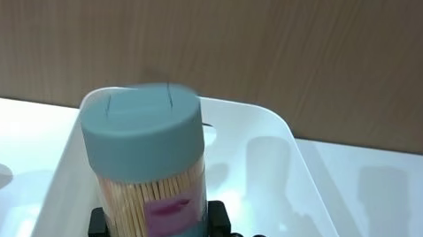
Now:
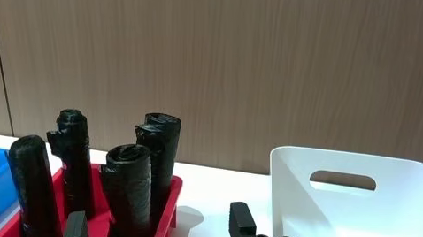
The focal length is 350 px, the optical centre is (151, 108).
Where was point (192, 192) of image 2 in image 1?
[8, 140]
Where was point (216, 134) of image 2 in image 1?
[44, 63]
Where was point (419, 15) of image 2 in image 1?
out of view
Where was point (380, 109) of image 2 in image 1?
[235, 35]
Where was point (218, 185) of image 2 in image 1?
[45, 128]
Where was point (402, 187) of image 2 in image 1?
[242, 134]
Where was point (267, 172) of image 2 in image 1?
hidden
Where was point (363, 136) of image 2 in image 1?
[215, 67]
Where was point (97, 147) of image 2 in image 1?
out of view
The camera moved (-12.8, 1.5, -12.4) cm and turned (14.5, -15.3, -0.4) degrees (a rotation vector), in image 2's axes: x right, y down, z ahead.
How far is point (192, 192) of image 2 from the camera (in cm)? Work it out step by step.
In image 1: (8, 140)
Lens distortion: small
Corrected for the turn = (8, 140) rotated by (-14.5, 15.3, 0.4) degrees = (104, 228)
Shift in x = 104 - 192 = -88 px
Pixels from centre = 104 - 151 = -47 px
Depth = (focal length * move right - pixels from centre * move ahead) / shift = (350 * (-12.8) - (-47) * (-12.4)) / (-88) = (-4480 - 582.8) / (-88) = -5062.8 / (-88) = 57.5 cm
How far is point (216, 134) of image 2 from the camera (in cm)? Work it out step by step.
In image 1: (44, 63)
Lens distortion: small
Corrected for the turn = (44, 63) rotated by (-14.5, 15.3, 0.4) degrees = (141, 152)
Shift in x = 141 - 216 = -75 px
Pixels from centre = 141 - 151 = -10 px
Depth = (focal length * move right - pixels from centre * move ahead) / shift = (350 * (-12.8) - (-10) * (-12.4)) / (-75) = (-4480 - 124) / (-75) = -4604 / (-75) = 61.4 cm
